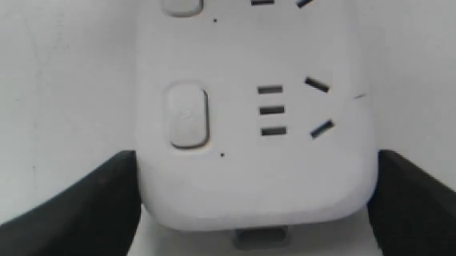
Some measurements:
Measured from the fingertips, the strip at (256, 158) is 0.016 m away.
